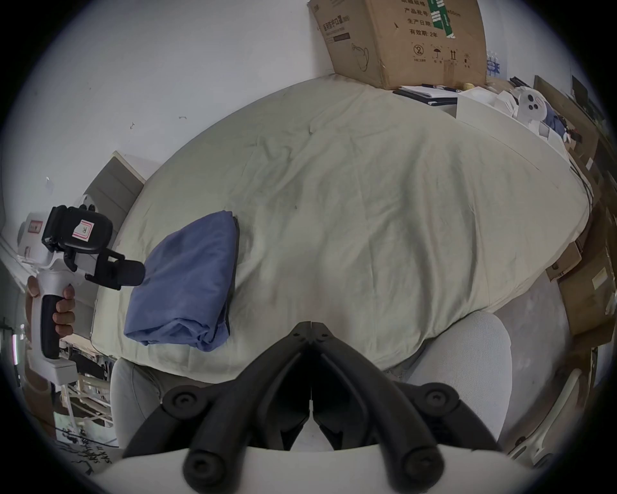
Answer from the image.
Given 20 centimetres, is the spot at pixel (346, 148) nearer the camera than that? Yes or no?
No.
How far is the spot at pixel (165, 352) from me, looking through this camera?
19.1 centimetres.
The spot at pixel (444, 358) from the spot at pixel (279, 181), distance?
30.7 centimetres.
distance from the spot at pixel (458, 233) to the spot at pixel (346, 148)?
21.5 centimetres.
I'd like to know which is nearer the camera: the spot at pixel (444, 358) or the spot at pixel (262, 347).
The spot at pixel (444, 358).
